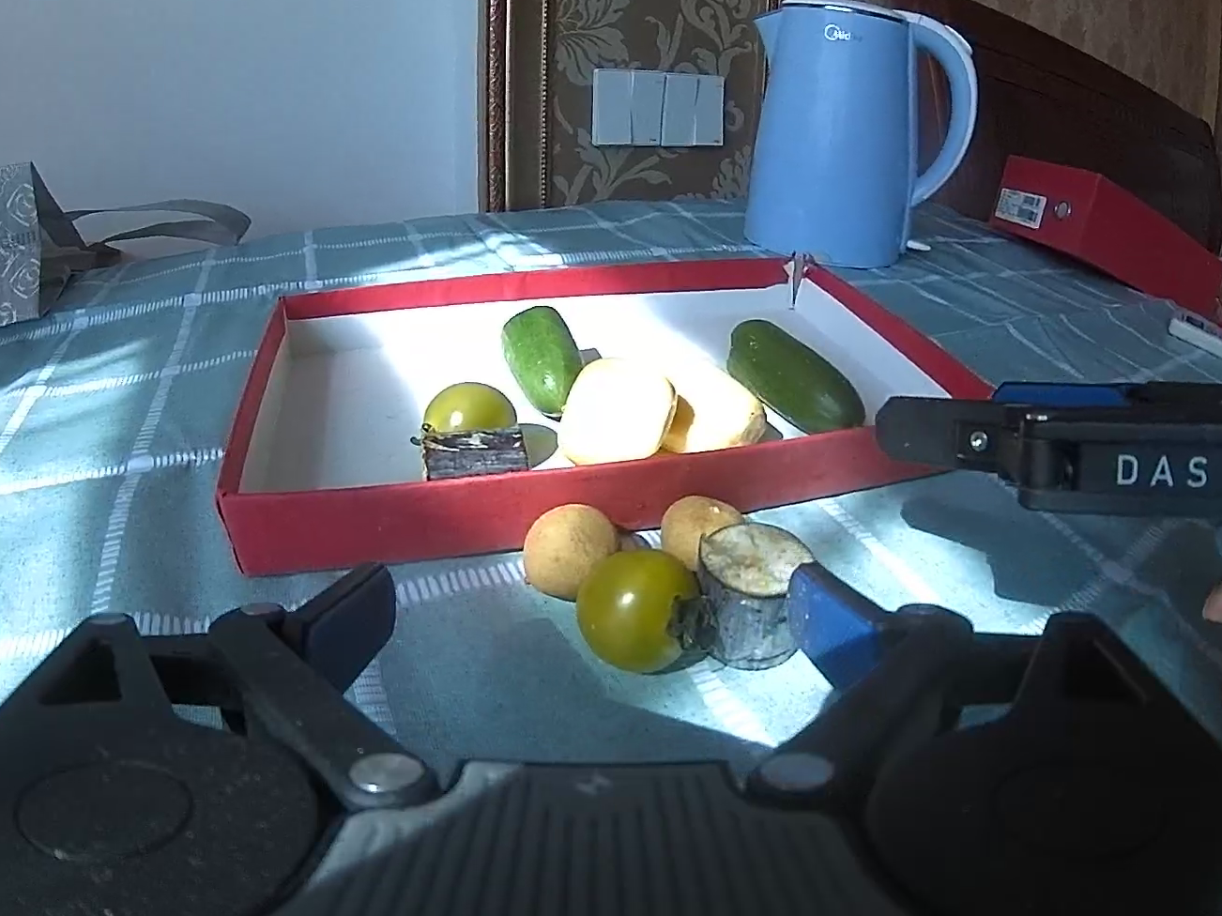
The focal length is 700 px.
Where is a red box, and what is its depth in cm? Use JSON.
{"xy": [1065, 210], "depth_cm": 61.1}
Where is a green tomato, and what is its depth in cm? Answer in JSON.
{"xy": [633, 591], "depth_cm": 17.5}
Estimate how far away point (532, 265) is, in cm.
50.6
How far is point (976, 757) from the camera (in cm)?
5.6
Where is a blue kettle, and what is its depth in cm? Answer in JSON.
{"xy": [836, 184], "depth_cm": 54.3}
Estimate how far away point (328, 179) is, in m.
0.694
